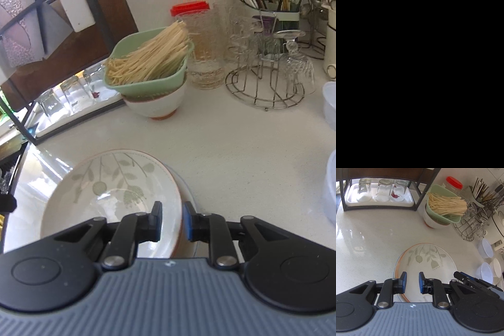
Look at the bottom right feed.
How far is the countertop at (361, 236) from where the picture was taken? [cm] Just the number.
Answer:
27.8
From the camera's point of view, is the spot at (500, 260) or the spot at (436, 250) farther away?
Answer:
spot at (500, 260)
Which of the spot at (467, 201) and the spot at (402, 251) is at the front, depth-wise?
Answer:
spot at (402, 251)
